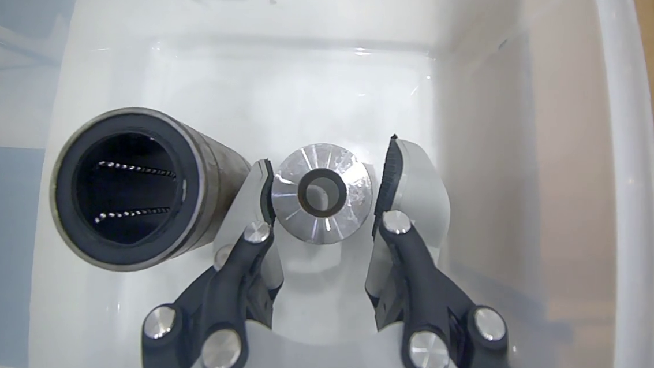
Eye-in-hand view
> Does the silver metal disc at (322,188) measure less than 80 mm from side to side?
yes
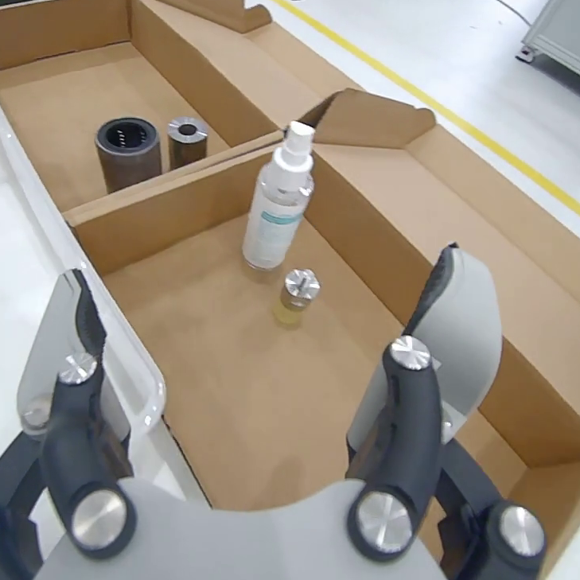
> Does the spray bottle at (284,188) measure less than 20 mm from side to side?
no
